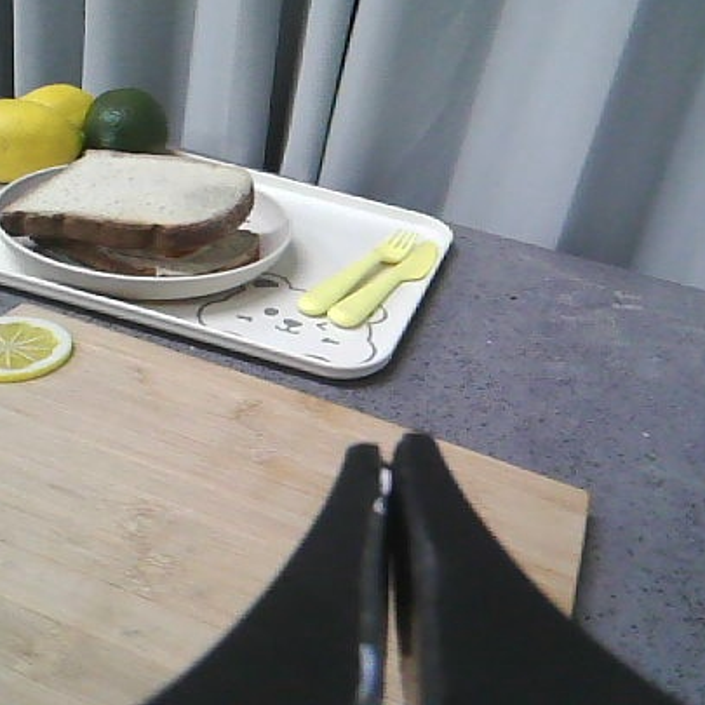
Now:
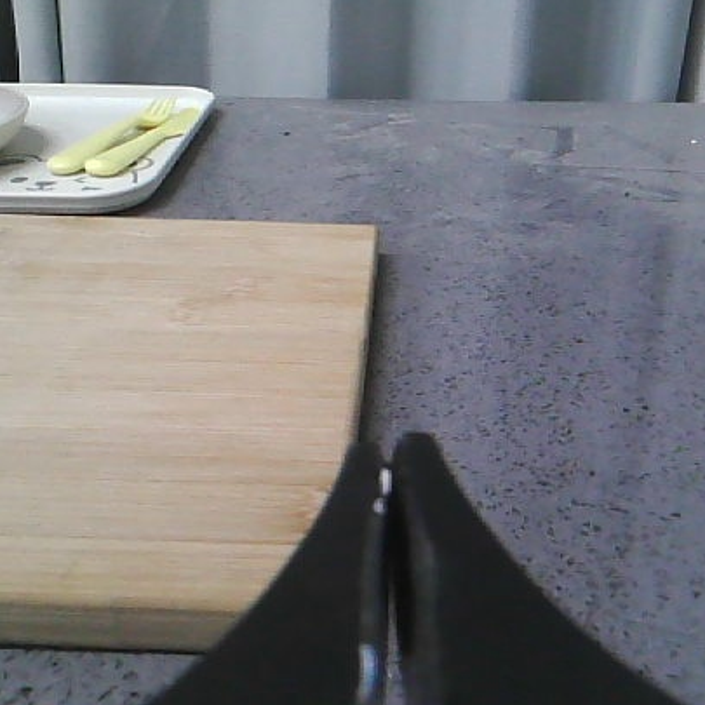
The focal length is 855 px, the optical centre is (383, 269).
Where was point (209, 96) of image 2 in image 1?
[449, 233]
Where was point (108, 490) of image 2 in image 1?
out of view
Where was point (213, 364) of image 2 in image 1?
hidden
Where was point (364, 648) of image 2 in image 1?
on the gripper
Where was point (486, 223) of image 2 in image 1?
[698, 497]
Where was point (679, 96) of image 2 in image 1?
out of view
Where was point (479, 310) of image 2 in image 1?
[676, 635]
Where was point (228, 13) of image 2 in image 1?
[483, 143]
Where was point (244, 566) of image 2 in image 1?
out of view
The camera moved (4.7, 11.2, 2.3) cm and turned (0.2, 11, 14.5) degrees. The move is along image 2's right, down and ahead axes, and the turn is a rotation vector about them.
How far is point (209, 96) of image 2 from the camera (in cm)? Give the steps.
In image 1: (449, 233)
Lens distortion: small
Corrected for the turn = (449, 233) rotated by (-0.2, -11, -14.5) degrees = (275, 241)
Shift in y = 241 - 96 = 145 px
Pixels from centre = 241 - 269 = -28 px
Depth = (focal length * move down - pixels from centre * move ahead) / shift = (855 * 11.2 - (-28) * 2.3) / 145 = (9576 - (-64.4)) / 145 = 9640.4 / 145 = 66.5 cm
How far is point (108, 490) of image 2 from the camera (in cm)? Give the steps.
In image 1: out of view, so can't triangulate
Estimated depth: about 22.9 cm
